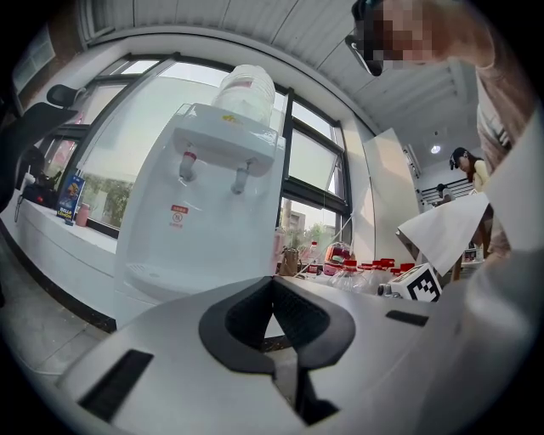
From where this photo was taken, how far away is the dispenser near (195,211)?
roughly 23.6 cm
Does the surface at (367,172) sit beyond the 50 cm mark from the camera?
yes
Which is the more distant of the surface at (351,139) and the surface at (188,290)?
the surface at (351,139)
